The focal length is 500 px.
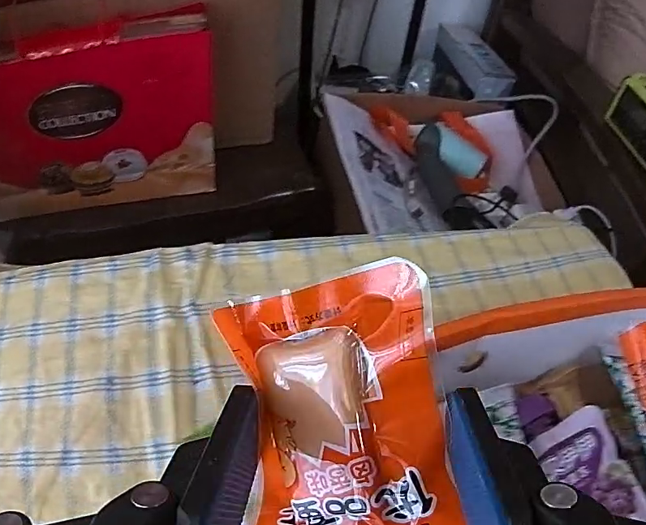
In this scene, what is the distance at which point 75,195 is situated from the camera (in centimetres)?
59.2

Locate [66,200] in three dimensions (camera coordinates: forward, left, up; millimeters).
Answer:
(594, 337, 82)

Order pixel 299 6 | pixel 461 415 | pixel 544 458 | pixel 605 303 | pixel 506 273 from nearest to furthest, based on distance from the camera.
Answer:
pixel 461 415 → pixel 544 458 → pixel 605 303 → pixel 506 273 → pixel 299 6

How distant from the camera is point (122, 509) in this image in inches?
2.80

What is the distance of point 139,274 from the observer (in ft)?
1.12

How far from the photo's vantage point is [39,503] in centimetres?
23.4

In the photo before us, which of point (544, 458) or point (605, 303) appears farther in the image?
point (605, 303)

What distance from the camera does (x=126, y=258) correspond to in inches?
13.73

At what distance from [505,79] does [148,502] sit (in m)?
0.94

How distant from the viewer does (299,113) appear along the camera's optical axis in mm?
932

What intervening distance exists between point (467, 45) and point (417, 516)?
39.59 inches

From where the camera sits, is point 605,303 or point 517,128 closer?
point 605,303

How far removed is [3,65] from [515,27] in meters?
0.88

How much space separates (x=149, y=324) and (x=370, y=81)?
0.74 meters

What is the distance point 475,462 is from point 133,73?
52.8 centimetres

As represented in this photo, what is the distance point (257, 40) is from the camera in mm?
597

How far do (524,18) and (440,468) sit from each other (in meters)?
1.04

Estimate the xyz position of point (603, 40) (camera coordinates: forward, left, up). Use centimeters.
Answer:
(74.4, -50.2, 40.8)

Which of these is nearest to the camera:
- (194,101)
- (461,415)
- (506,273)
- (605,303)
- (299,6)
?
(461,415)

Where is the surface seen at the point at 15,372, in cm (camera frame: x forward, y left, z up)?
(28.5, 20.7, -7.1)

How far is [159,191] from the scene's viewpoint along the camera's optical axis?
0.63m

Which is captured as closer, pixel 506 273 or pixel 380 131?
pixel 506 273

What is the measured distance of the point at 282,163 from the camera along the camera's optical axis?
2.341ft
